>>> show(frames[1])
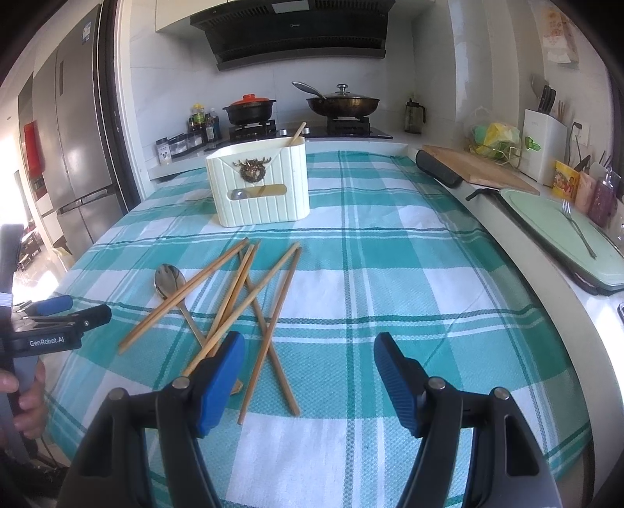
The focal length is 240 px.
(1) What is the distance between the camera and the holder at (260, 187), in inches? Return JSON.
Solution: {"result_in": 13.9}
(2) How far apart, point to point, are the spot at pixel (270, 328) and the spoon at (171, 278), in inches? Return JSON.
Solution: {"result_in": 5.9}
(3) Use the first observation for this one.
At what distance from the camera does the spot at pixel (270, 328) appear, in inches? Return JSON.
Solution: {"result_in": 8.4}
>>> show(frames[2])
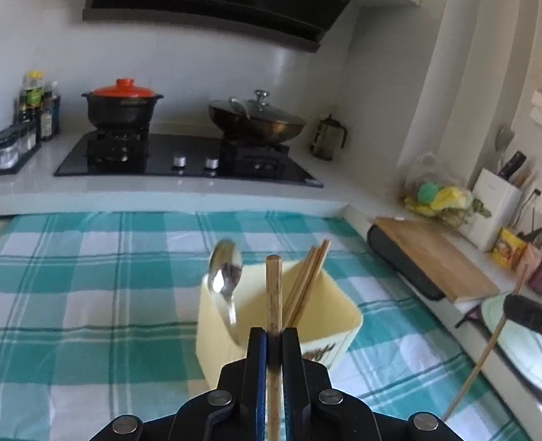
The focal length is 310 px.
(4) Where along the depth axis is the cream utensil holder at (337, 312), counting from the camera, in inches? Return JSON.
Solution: {"result_in": 14.0}
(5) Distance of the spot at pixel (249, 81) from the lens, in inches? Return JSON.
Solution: {"result_in": 45.0}
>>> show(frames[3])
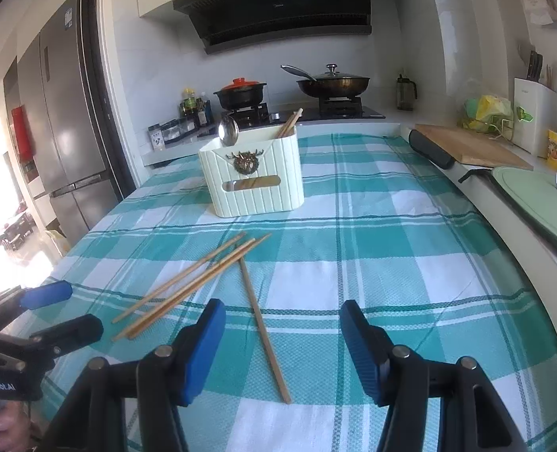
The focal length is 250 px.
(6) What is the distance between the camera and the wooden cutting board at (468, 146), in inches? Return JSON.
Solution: {"result_in": 15.3}
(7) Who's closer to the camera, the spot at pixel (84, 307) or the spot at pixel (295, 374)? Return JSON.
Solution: {"result": "spot at pixel (295, 374)"}
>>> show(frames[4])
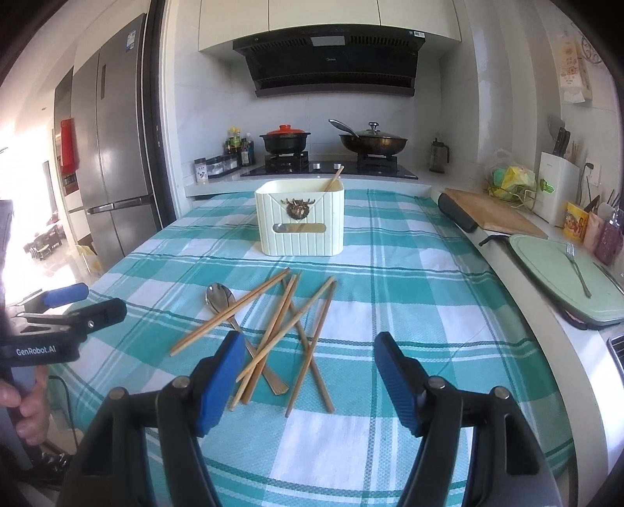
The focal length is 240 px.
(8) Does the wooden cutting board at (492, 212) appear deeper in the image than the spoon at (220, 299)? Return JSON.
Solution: {"result": true}
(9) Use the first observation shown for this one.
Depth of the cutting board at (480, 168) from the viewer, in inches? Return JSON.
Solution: {"result_in": 15.8}
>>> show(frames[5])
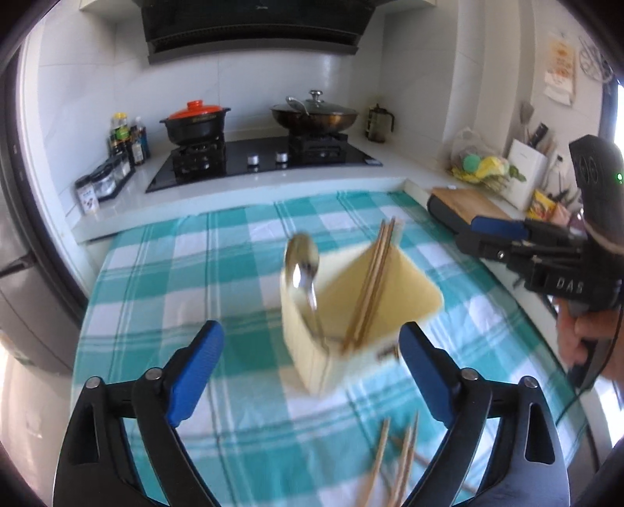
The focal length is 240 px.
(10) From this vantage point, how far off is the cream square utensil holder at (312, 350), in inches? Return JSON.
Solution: {"result_in": 8.1}
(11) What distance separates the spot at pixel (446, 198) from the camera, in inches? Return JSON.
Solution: {"result_in": 22.1}
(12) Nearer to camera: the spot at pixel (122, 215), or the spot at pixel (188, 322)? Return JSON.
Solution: {"result": "spot at pixel (188, 322)"}
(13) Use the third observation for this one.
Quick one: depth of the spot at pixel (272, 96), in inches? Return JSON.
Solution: {"result_in": 48.8}
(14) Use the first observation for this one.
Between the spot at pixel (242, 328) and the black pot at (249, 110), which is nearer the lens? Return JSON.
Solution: {"result": "spot at pixel (242, 328)"}
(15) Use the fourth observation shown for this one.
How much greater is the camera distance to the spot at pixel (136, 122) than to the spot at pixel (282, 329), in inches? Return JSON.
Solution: {"result_in": 16.9}
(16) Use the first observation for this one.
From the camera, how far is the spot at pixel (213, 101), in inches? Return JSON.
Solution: {"result_in": 41.8}
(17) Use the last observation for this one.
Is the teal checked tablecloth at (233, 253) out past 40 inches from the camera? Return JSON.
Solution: {"result": false}
